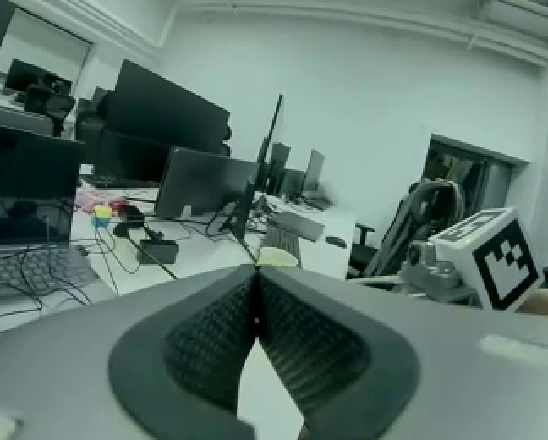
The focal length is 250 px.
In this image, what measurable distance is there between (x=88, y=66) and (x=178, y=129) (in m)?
2.901

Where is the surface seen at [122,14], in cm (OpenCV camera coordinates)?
(-187.2, -240.7, 211.7)

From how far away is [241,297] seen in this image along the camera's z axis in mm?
102

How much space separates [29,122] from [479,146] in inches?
127.19

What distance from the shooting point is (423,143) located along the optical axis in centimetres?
236.9

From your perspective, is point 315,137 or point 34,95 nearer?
point 34,95

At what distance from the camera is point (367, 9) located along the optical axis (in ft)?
6.597

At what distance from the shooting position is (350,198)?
2668 millimetres

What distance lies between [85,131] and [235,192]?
2.755 feet

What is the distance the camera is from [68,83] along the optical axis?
1747 mm

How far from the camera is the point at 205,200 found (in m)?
0.952

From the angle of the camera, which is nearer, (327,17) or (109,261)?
(109,261)

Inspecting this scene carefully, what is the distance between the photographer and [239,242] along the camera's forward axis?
34.26 inches

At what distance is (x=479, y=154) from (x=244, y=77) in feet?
9.478

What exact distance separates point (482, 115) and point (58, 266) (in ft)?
10.813

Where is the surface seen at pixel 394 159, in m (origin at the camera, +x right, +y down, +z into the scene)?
(1.258, -0.568, 2.482)

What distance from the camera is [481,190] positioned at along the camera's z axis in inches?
97.03

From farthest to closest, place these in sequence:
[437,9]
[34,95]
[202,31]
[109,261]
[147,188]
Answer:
[202,31]
[437,9]
[34,95]
[147,188]
[109,261]

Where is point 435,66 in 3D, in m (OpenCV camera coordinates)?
(1.785, -1.511, 2.166)

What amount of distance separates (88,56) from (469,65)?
4.606 metres

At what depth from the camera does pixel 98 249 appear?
0.488m

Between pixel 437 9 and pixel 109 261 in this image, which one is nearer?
pixel 109 261

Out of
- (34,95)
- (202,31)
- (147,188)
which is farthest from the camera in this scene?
(202,31)
